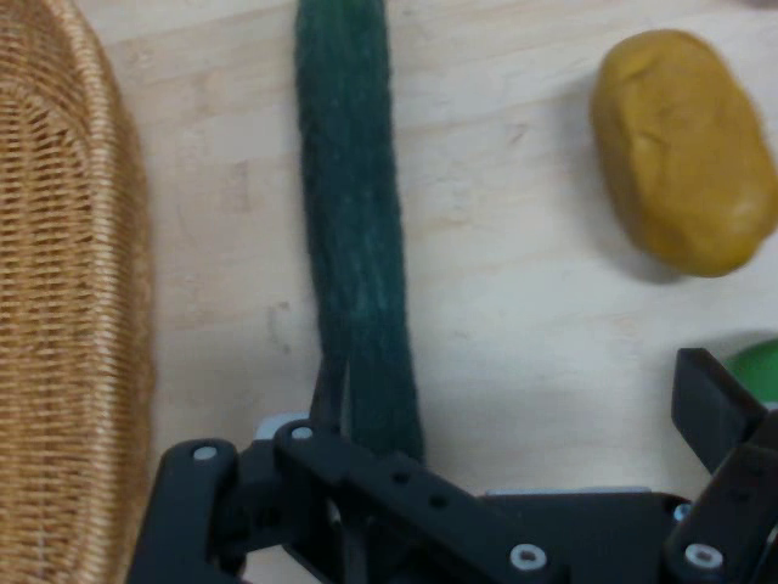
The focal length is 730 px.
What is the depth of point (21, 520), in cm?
30.4
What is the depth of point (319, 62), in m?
0.296
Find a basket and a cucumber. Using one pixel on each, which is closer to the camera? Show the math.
Basket: at (74, 267), depth ≈ 32.6 cm
Cucumber: at (342, 60), depth ≈ 29.4 cm
Comparison: 29.4 < 32.6
Answer: cucumber
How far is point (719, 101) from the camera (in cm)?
25.3
